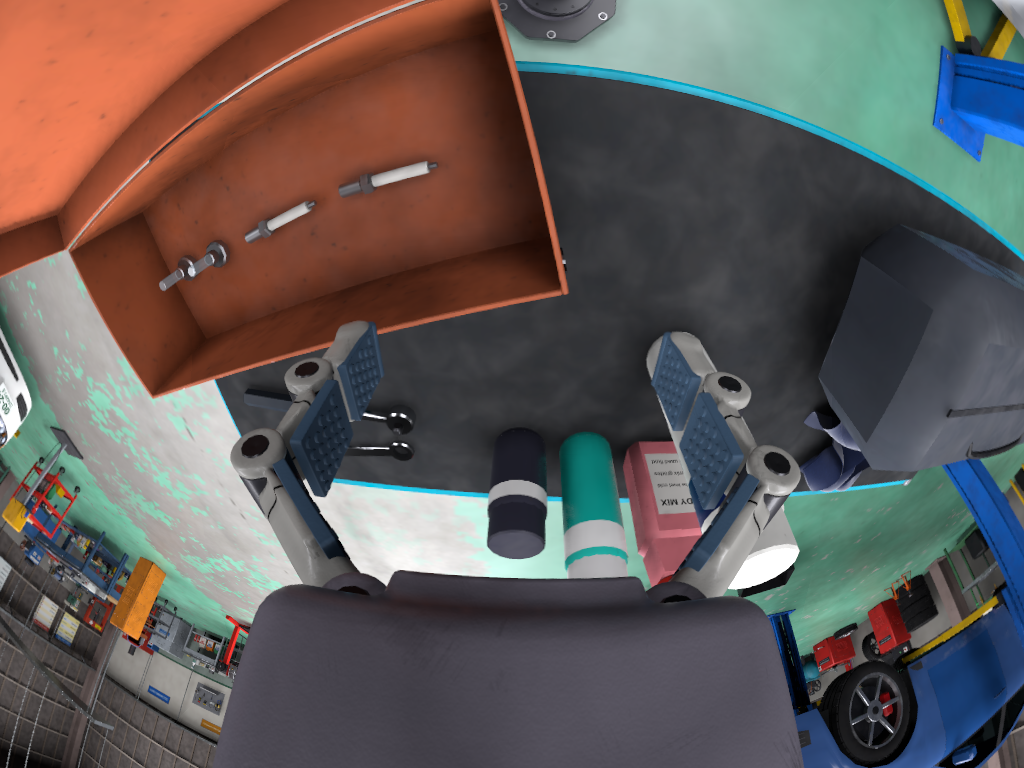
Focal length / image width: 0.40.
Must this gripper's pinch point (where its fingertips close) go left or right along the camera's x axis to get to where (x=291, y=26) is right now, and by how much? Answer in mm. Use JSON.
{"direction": "left", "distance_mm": 132}

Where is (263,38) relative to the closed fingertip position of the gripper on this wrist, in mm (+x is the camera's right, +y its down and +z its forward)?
(-153, -199, 10)

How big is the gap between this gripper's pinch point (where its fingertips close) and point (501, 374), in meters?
0.32

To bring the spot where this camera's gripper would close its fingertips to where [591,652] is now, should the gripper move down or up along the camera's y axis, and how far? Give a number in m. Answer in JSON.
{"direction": "down", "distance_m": 0.042}

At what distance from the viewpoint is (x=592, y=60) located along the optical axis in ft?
3.07

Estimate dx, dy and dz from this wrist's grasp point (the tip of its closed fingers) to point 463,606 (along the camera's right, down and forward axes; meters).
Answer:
(-0.009, 0.040, -0.090)

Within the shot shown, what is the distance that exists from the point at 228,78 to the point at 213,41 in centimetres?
3.2

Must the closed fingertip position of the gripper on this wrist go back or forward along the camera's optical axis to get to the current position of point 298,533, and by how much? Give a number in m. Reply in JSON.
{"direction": "back", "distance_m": 0.071}

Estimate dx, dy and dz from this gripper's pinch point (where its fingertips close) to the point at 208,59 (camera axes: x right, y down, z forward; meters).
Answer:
(-0.201, -0.203, 0.013)

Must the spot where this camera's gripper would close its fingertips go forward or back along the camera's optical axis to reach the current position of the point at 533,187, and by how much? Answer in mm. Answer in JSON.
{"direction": "forward", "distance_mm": 185}

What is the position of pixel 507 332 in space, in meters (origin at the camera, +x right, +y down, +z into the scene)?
(-0.005, -0.053, 0.421)

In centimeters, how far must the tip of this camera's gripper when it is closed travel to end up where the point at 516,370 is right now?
31.0

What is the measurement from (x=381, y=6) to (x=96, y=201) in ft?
0.98

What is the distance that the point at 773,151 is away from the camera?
0.926ft

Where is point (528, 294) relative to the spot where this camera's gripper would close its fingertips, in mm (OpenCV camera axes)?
(8, -49, 122)

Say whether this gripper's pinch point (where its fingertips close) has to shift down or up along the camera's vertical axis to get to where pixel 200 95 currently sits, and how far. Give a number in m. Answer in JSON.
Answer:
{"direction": "up", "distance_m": 0.181}

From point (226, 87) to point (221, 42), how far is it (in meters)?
0.04

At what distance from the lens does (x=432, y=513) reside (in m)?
2.31

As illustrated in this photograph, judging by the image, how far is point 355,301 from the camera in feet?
1.13

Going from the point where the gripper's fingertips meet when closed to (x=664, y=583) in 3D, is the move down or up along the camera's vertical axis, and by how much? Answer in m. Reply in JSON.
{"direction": "down", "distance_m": 0.045}
